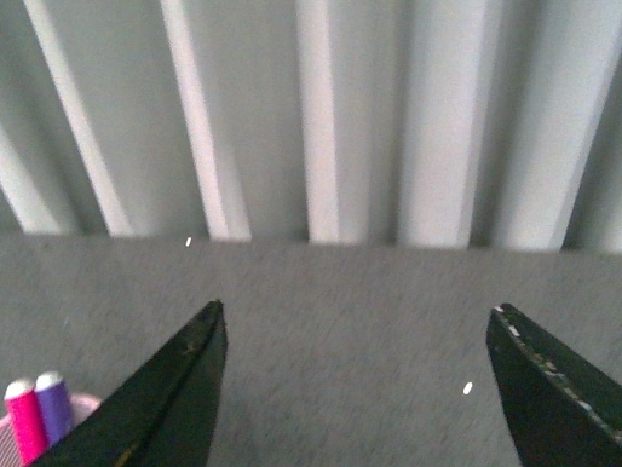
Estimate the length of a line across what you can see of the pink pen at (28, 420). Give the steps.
True size ≈ 1.7 cm
Endpoints: (11, 425), (41, 418)
Size in pixels = √((41 - 11)² + (425 - 418)²) = 31 px
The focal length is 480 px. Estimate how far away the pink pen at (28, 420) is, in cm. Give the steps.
Depth = focal length × true size / size in pixels = 480 × 1.7 / 31 = 26.3 cm
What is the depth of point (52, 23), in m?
0.428
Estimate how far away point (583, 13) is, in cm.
39.8
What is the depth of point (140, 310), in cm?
48.8
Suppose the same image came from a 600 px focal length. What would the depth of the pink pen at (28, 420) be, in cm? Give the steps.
Depth = focal length × true size / size in pixels = 600 × 1.7 / 31 = 32.9 cm
